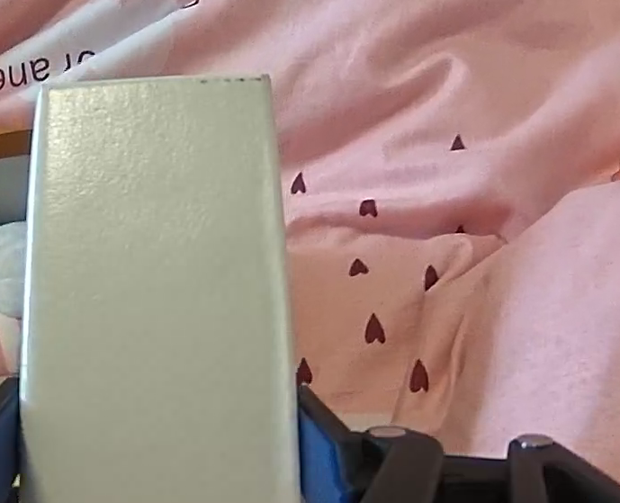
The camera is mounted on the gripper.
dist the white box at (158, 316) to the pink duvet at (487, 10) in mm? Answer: About 360 mm apart.
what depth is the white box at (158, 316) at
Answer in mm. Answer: About 116 mm.
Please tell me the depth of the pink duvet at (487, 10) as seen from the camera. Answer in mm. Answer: 404 mm.
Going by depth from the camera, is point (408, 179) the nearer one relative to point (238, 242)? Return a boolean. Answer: false
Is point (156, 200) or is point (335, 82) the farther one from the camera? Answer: That would be point (335, 82).
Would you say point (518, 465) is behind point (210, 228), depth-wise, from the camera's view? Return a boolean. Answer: false
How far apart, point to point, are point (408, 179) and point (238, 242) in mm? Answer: 252 mm
